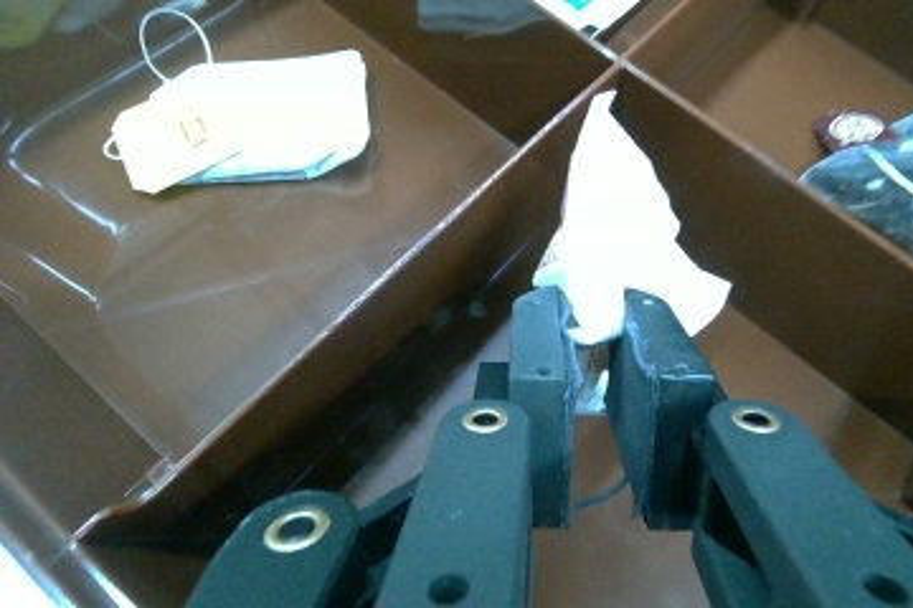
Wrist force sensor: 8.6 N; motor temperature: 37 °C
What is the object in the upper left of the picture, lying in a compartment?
It is a pale tea bag packet with a paper tag and a loop of string.
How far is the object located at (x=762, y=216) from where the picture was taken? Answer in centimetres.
12.7 cm
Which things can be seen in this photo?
A dark gripper, a brown divided box, a white crumpled paper-like item, a pale tagged packet with string, and a dark item with a small dark red piece at the right.
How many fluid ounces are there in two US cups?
16 fluid ounces
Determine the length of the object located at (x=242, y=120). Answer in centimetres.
6.7 cm
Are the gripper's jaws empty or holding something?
Holding something
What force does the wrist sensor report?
The wrist sensor reports a force of 8.6 N.
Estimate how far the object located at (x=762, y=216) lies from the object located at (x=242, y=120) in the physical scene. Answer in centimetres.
13.6 cm
